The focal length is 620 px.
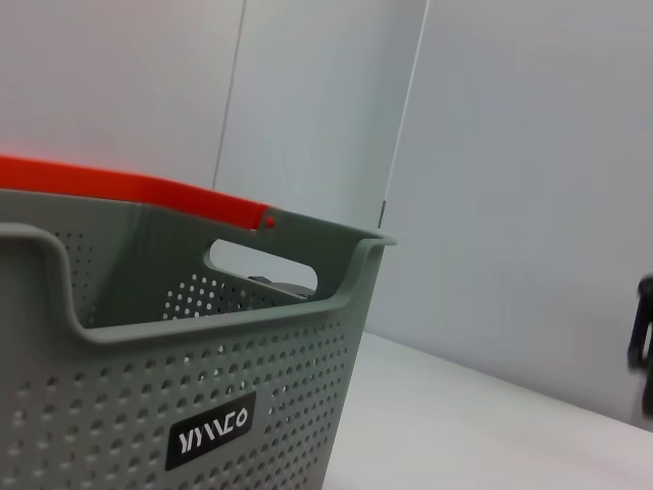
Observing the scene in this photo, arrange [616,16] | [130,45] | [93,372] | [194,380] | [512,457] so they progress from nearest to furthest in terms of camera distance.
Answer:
[93,372] → [194,380] → [130,45] → [512,457] → [616,16]

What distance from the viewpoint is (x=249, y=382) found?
30.3 cm

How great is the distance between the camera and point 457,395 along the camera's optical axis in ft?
2.49

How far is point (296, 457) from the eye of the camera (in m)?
0.37

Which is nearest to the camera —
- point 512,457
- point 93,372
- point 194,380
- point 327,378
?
point 93,372

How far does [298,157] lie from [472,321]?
0.36 metres

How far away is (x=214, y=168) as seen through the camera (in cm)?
62.0

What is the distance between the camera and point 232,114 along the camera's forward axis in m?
0.62

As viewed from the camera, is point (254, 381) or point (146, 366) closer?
point (146, 366)

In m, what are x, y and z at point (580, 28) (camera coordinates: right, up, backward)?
(0.336, 0.287, -0.811)

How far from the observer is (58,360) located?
0.21 metres

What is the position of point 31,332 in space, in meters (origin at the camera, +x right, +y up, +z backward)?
(-0.091, -0.026, -0.197)

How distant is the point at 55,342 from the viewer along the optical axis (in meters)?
0.20

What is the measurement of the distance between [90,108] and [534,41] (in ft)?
1.98

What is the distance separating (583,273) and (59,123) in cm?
65.9

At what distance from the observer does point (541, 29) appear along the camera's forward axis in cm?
83.3

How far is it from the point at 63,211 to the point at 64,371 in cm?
29.9

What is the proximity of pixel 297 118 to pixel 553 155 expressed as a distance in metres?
0.36

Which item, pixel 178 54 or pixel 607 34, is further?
pixel 607 34

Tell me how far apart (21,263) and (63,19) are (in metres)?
0.34

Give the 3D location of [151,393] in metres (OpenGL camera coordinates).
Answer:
(-0.067, -0.057, -0.248)

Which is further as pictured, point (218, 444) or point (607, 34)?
point (607, 34)

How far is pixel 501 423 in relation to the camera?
2.275 ft
